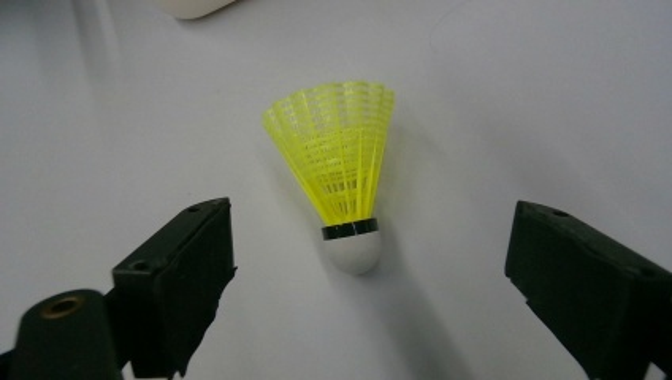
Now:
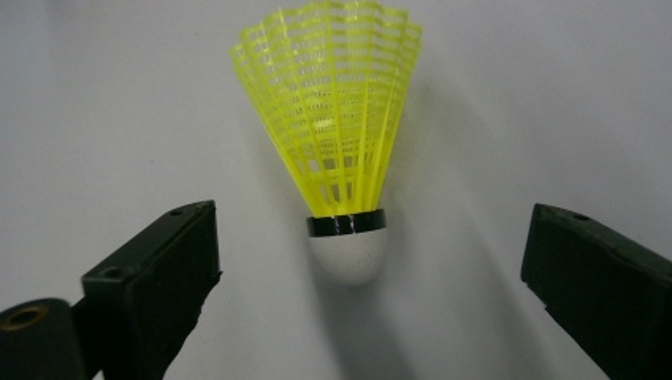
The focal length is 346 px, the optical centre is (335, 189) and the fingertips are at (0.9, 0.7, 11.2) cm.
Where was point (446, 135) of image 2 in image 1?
[417, 162]
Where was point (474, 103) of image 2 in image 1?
[437, 139]
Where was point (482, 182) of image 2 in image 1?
[447, 195]
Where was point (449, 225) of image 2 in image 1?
[425, 227]
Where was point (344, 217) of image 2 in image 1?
[349, 224]
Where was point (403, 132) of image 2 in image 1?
[386, 162]
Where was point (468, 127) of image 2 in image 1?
[433, 156]
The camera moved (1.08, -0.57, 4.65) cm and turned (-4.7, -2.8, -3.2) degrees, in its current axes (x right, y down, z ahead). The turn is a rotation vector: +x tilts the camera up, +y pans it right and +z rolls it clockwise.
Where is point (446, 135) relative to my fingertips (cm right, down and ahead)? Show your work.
In image 1: (417, 162)
Lens distortion: small
Corrected for the turn = (417, 162) rotated by (4.7, 2.8, 3.2) degrees = (438, 138)
Shift in x = 438 − 446 = -8 px, too small to triangulate
Depth ≈ 13.5 cm
Right of the camera = (x − centre x) × depth ÷ focal length = (446 − 335) × 13.5 ÷ 346 = 4.3 cm
Down from the camera = (y − centre y) × depth ÷ focal length = (135 − 189) × 13.5 ÷ 346 = -2.1 cm
From the fingertips = (right, down, depth) − fingertips = (4.3, -2.1, 13.5) − (0.9, 0.7, 11.2) = (3.4, -2.8, 2.3) cm
Would closing now pinch that exact spot? no
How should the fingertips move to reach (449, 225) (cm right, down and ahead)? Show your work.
In image 1: (425, 227)
Lens distortion: small
Corrected for the turn = (425, 227) rotated by (4.7, 2.8, 3.2) degrees = (441, 204)
Shift in y = 204 − 225 = -21 px
Pixels from centre = 204 − 189 = 15 px
Depth = (focal length × move down − pixels from centre × move ahead) ÷ shift = (346 × (-0.57) − 15 × 4.65) ÷ (-21) = (-197.22 − 69.75) ÷ (-21) = -266.97 ÷ (-21) = 12.7 cm
Right of the camera = (x − centre x) × depth ÷ focal length = (449 − 335) × 12.7 ÷ 346 = 4.2 cm
Down from the camera = (y − centre y) × depth ÷ focal length = (225 − 189) × 12.7 ÷ 346 = 1.3 cm
From the fingertips = (right, down, depth) − fingertips = (4.2, 1.3, 12.7) − (0.9, 0.7, 11.2) = (3.3, 0.6, 1.5) cm
Would closing now pinch that exact spot? maybe
